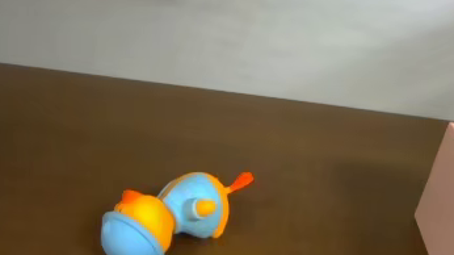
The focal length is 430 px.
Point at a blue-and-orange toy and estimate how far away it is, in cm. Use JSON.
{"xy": [188, 210], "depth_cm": 32.9}
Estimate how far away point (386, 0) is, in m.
0.557
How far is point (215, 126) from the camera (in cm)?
53.3
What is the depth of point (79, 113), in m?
0.525
